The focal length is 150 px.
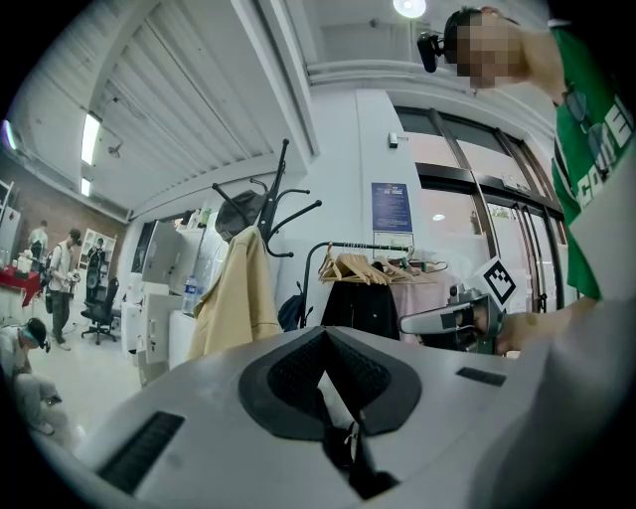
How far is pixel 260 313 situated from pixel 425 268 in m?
0.805

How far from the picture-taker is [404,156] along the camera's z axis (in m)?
1.186

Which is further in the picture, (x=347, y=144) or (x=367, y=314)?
(x=347, y=144)

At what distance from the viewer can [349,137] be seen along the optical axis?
1.409 m

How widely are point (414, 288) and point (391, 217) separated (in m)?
0.556

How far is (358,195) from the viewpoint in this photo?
1.176 metres

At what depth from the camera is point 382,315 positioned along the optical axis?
0.624m

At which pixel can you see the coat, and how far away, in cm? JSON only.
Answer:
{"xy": [238, 297], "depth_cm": 24.6}

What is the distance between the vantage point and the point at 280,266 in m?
1.140

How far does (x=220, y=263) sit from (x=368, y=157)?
1517 mm

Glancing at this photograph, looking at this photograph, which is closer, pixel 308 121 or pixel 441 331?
pixel 441 331

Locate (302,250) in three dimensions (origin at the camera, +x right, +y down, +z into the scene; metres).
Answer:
(-0.137, -0.035, 1.145)

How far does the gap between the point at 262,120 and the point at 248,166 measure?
76.8 centimetres

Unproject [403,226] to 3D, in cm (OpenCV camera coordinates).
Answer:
(61.7, -21.0, 101.5)

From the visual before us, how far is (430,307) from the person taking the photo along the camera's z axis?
2.235ft

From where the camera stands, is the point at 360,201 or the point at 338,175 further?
the point at 338,175

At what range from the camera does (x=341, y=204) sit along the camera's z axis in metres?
1.187

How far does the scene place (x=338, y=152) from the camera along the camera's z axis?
1.374 m
